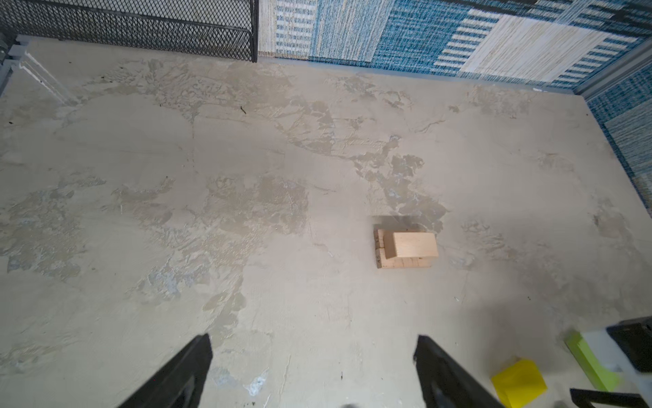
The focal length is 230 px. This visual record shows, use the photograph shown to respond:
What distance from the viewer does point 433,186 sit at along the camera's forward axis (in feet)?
1.257

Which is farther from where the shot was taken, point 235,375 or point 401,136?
point 401,136

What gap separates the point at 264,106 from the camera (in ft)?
1.256

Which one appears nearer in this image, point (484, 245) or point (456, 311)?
point (456, 311)

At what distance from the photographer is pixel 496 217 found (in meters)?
0.382

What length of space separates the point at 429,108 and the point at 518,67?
0.269 metres

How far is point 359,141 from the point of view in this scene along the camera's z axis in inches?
15.34

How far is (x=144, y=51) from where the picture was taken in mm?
385

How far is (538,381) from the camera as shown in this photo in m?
0.289

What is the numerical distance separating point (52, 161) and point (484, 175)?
2.166ft

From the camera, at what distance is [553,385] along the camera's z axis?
1.007 ft

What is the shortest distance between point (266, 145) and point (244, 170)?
53 mm

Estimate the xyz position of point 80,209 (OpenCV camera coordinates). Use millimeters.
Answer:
(-289, 15, 285)

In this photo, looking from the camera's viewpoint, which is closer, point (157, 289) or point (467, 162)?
point (157, 289)

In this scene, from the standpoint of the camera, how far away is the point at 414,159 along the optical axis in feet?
1.299

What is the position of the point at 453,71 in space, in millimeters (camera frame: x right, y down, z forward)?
(318, -264, 514)

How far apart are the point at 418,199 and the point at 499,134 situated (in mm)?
247
